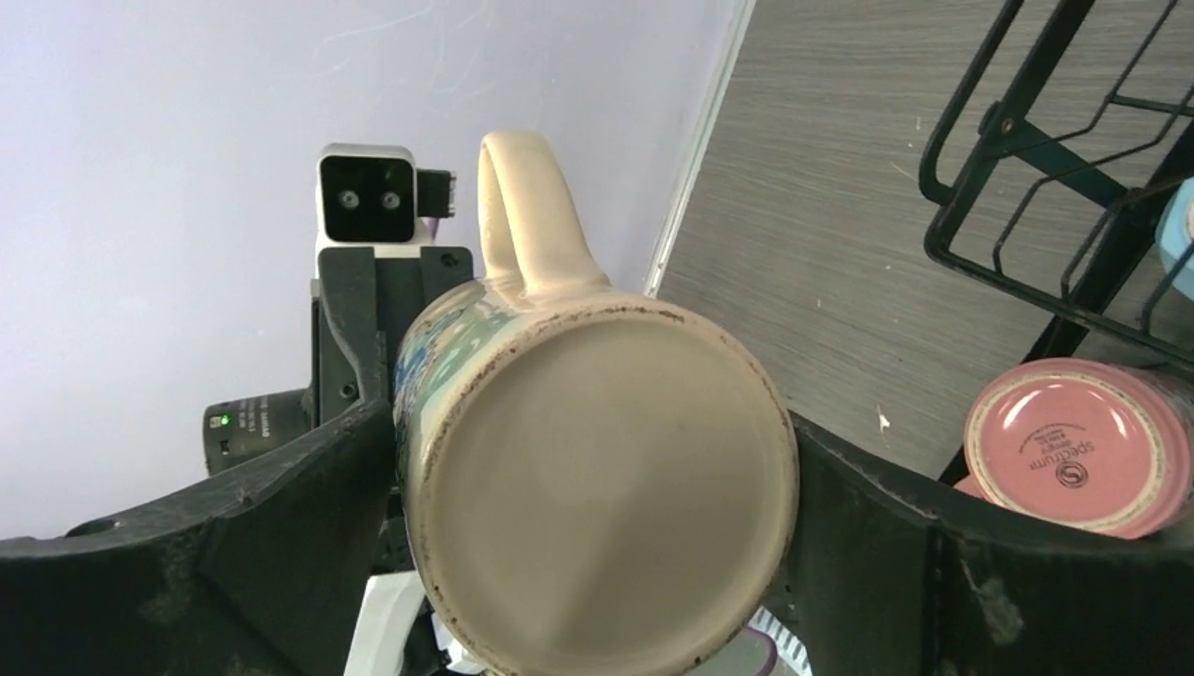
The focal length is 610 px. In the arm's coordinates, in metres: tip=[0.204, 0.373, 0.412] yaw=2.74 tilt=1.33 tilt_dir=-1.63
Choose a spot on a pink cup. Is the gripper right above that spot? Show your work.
Pink cup: at (1080, 426)
Where the gripper would land: (1015, 466)
Offset right in the image ≈ 0.029 m
Offset up in the image ≈ 0.016 m
Image right, in the arm's axes = (cos(yaw), sin(yaw)) = (cos(2.74), sin(2.74)) = (-0.920, 0.391)
Image up, in the arm's axes = (-sin(yaw), cos(yaw)) = (-0.391, -0.920)
Move = offset right × image right + offset up × image up = 0.029 × (-0.920, 0.391) + 0.016 × (-0.391, -0.920) = (-0.033, -0.003) m
Target = tip + move = (0.204, 0.373) + (-0.033, -0.003) = (0.171, 0.370) m
Length of the move = √((-0.033)² + (-0.003)²) = 0.033 m
Lined up (within 0.02 m)? 0.033 ≥ 0.02, so no
